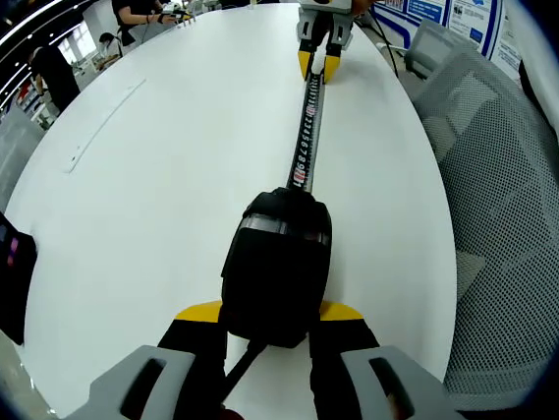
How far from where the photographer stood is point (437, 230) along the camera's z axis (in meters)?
0.167

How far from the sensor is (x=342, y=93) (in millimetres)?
270

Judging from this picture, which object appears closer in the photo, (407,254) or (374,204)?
(407,254)

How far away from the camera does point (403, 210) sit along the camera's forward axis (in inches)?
7.06

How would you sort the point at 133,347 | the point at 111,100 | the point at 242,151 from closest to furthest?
the point at 133,347 < the point at 242,151 < the point at 111,100

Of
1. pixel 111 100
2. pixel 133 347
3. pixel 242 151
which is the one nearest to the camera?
pixel 133 347

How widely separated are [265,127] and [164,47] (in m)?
0.744

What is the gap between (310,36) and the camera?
235 millimetres

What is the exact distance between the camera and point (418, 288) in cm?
14.5

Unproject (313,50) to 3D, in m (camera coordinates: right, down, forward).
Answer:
(0.055, -0.248, 0.252)

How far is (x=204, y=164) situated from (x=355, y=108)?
21.1 centimetres

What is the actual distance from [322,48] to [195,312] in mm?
536

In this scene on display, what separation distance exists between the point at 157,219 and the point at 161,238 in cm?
2.2

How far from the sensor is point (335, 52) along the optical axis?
242mm

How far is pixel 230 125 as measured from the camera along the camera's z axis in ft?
0.796

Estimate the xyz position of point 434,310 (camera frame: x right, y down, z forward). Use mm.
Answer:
(142, 92, 134)

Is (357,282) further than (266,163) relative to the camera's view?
No

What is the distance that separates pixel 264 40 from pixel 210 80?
25.5 cm

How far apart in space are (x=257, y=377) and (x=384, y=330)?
10.6 cm

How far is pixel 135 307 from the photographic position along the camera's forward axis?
0.476ft

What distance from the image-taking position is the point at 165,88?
32.3 centimetres

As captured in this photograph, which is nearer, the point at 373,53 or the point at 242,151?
the point at 242,151

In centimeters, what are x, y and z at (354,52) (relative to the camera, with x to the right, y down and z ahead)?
(18.2, -37.5, 37.0)
